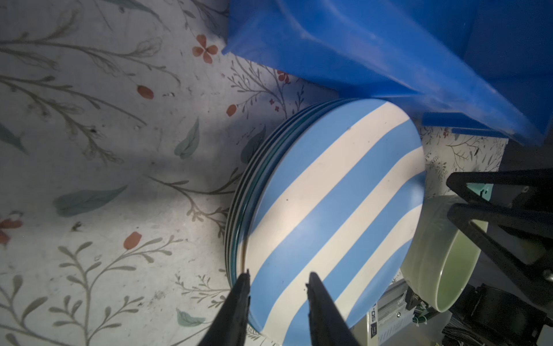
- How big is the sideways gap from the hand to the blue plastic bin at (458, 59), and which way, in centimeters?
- 7.6 cm to the right
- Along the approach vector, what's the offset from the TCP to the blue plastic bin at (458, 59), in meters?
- 0.028 m
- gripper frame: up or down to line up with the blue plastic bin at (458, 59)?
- up
